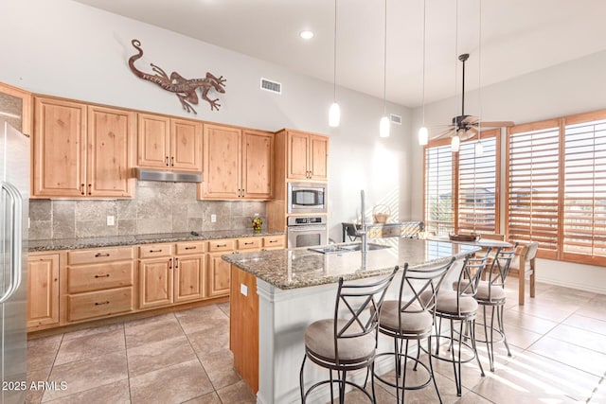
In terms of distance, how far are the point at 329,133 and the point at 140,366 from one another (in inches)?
185

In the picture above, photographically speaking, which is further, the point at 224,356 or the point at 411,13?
the point at 411,13

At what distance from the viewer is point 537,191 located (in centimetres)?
505

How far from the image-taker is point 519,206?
5289mm

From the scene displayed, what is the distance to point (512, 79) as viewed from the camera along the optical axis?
5438mm

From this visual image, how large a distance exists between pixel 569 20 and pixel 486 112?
2.10 m

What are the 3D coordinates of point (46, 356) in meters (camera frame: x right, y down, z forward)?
(-2.36, 1.42, 2.67)

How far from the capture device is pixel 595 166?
446 cm

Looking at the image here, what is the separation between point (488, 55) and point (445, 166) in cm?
244

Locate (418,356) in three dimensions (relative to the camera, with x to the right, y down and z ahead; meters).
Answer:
(0.98, 1.31, 2.47)

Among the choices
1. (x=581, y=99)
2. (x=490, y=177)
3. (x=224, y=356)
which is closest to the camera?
(x=224, y=356)

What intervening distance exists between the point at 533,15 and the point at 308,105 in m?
3.39

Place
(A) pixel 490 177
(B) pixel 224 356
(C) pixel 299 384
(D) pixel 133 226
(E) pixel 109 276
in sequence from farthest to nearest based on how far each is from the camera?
(A) pixel 490 177 > (D) pixel 133 226 > (E) pixel 109 276 > (B) pixel 224 356 > (C) pixel 299 384

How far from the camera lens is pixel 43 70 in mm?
3334

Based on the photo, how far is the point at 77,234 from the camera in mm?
3564

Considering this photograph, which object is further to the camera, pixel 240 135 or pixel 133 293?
pixel 240 135

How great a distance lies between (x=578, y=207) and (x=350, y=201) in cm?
367

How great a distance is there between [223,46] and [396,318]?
4.49 metres

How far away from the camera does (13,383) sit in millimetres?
1745

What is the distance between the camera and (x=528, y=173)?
5172 mm

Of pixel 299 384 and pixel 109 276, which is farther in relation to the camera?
pixel 109 276

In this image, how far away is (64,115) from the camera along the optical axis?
3279 mm

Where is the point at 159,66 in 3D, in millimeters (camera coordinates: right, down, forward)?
(-1996, -1884, 4039)
